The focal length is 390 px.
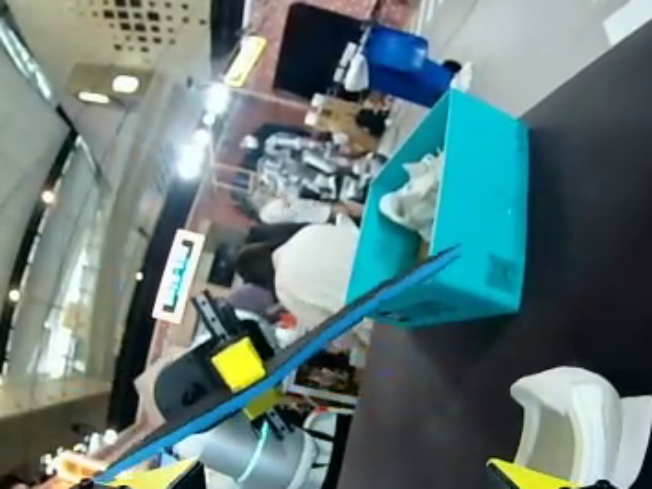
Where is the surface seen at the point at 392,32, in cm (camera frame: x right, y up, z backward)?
(49.6, 175.7, -278.7)

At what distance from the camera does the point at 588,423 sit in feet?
0.655

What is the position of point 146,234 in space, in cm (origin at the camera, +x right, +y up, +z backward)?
(-347.7, 32.5, -697.7)

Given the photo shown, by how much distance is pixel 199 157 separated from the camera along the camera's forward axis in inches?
271.51

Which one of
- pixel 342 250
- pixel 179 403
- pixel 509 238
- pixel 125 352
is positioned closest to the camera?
pixel 179 403

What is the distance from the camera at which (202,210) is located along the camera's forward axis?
7109 millimetres

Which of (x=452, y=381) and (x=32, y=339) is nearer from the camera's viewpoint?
(x=452, y=381)

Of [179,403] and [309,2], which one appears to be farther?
[309,2]

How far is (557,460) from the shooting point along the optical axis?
0.224m

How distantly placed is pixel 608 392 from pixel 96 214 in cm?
757.7

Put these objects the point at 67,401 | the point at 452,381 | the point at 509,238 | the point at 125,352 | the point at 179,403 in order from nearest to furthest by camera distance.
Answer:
the point at 179,403 < the point at 509,238 < the point at 452,381 < the point at 67,401 < the point at 125,352

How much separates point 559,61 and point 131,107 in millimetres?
6718

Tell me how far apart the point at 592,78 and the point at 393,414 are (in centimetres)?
68.1

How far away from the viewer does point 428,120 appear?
0.591m

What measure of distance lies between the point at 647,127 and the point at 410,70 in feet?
9.401

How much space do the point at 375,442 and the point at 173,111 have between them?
7.097 metres

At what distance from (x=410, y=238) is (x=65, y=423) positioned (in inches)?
293.53

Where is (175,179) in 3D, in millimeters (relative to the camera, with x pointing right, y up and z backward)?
(-2839, 1334, -6950)

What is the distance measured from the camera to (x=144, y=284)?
6996 millimetres

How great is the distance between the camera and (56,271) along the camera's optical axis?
5.577 m

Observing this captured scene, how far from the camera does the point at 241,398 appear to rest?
0.543 ft

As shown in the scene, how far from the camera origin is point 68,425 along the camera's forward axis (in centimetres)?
546.6

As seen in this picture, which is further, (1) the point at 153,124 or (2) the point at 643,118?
(1) the point at 153,124
